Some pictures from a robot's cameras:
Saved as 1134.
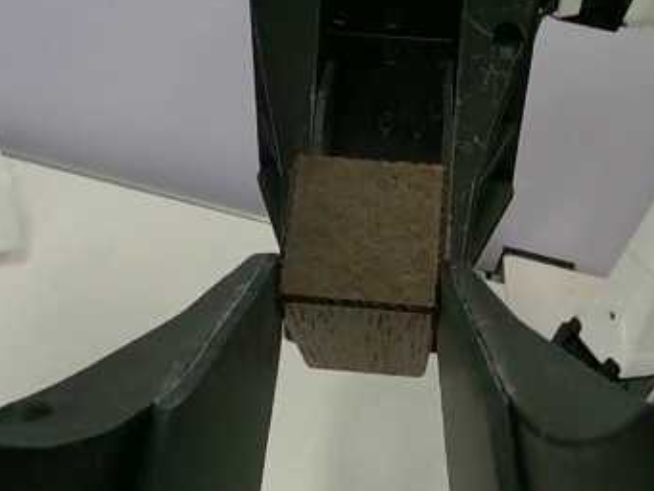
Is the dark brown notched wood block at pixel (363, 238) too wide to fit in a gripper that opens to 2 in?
No.

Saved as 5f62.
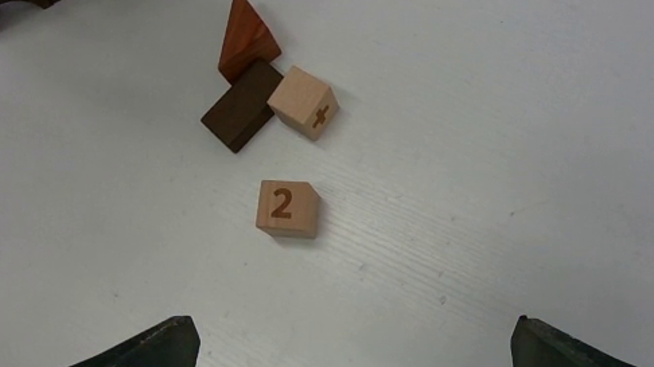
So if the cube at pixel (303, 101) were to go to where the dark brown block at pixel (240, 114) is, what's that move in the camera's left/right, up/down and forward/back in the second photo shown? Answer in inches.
1.7 in to the left / 0.1 in down / 0.9 in forward.

